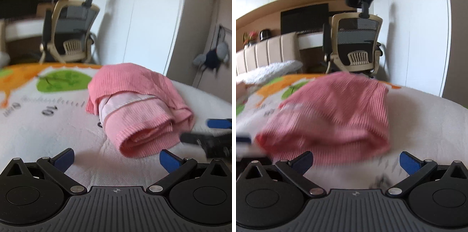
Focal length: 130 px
> Work out how far the office chair at (355, 48) is from the camera's viewpoint. Roughly is fine.
102 centimetres.
> How much greater is the camera distance to the spot at pixel (252, 68) than to the spot at pixel (284, 69)? Roughly is fine.
29 centimetres.
> What's the distance to the spot at pixel (271, 75) from the camera position? Roughly is fine.
73 centimetres.
> Between the office chair at (355, 48) and the spot at pixel (271, 75), what's the distance? Roughly is fine.
70 centimetres.
> How far does the spot at pixel (384, 169) lie from the point of view of this shot? Roughly is fine.
15 centimetres.
> Of the spot at pixel (265, 34) and the spot at pixel (287, 179), which sits deeper in the scene?
The spot at pixel (265, 34).
> What's the camera's distance to the spot at pixel (271, 56)? Roughly is fine.
119 centimetres.
